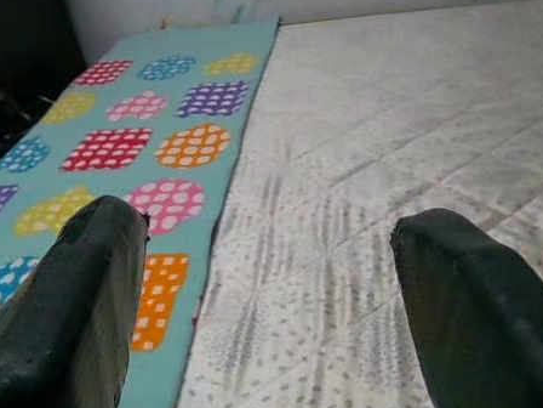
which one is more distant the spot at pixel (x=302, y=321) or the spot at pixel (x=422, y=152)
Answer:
The spot at pixel (x=422, y=152).
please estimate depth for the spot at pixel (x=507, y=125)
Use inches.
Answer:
Roughly 29.1 inches.
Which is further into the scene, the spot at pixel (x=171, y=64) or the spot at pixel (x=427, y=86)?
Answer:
The spot at pixel (x=171, y=64).
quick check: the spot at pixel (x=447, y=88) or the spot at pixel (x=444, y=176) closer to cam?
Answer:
The spot at pixel (x=444, y=176).
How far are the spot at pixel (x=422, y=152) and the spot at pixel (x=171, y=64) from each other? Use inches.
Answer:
Roughly 24.7 inches.
